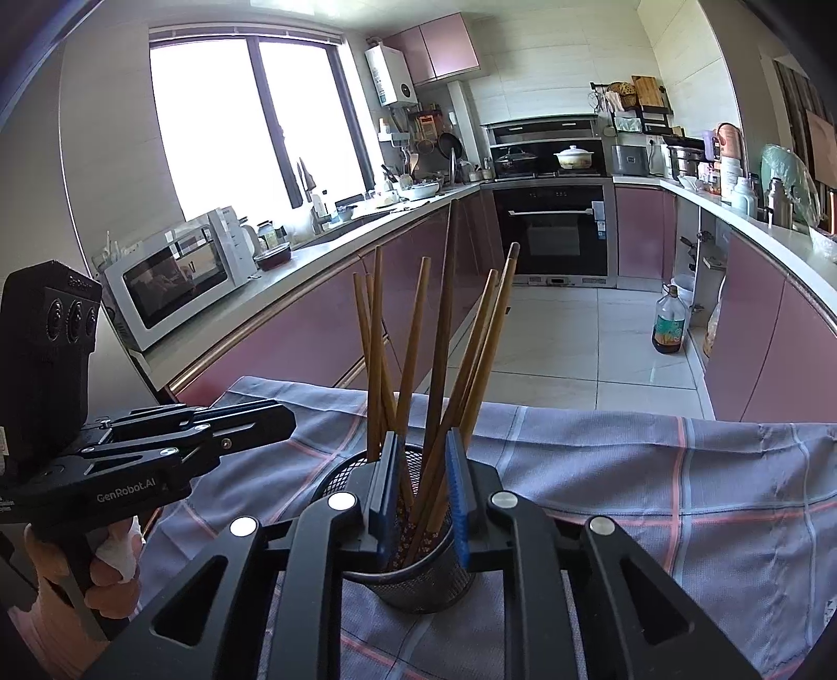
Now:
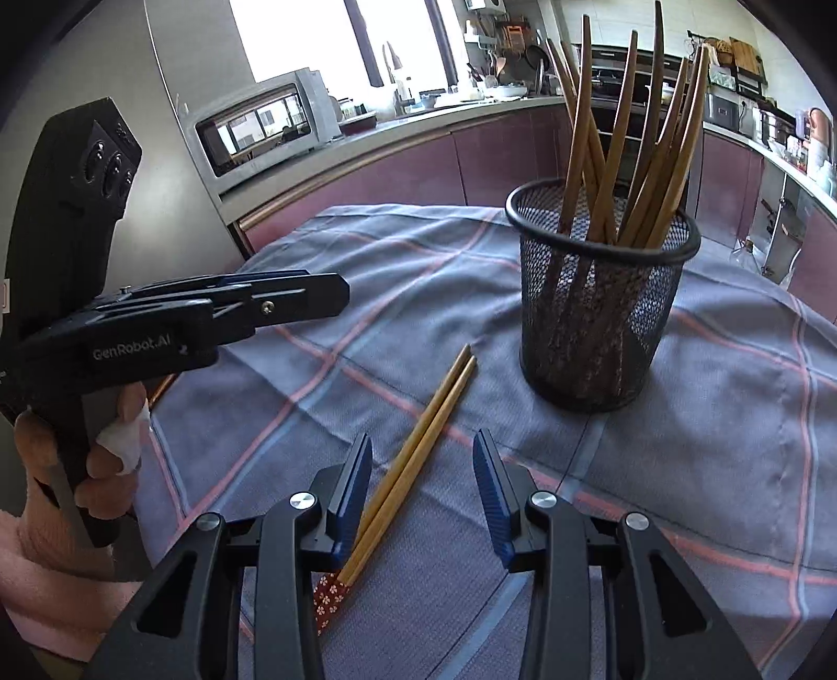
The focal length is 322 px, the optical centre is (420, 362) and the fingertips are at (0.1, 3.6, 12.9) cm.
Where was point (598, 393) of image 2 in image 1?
[420, 604]
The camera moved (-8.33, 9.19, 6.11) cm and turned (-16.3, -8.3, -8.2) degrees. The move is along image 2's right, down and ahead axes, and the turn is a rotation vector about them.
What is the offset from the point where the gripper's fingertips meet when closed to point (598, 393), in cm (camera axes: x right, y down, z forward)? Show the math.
Match in image 1: (420, 604)
Lens distortion: too large to triangulate
Depth by eye ~ 14.2 cm
Right of the camera ~ 8.8 cm
Down from the camera ~ 1.5 cm
From the fingertips = (right, down, depth) - fingertips = (8.8, 1.5, 14.2) - (0.1, 3.6, 12.9) = (8.7, -2.1, 1.3) cm
Between the fingers? no
